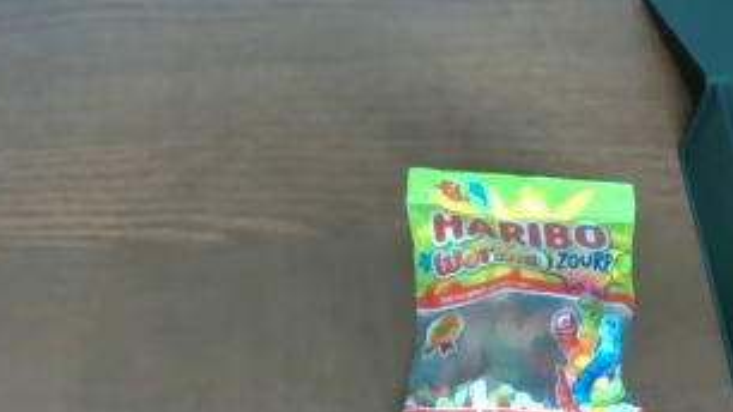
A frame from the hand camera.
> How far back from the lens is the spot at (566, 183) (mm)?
480 mm
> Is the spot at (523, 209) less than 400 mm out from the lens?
No
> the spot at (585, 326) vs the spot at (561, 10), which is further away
The spot at (561, 10)
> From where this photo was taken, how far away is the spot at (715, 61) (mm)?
450 mm
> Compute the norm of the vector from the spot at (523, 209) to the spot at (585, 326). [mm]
86 mm
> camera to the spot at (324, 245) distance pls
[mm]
507 mm
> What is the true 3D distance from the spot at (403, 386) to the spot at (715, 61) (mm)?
269 mm
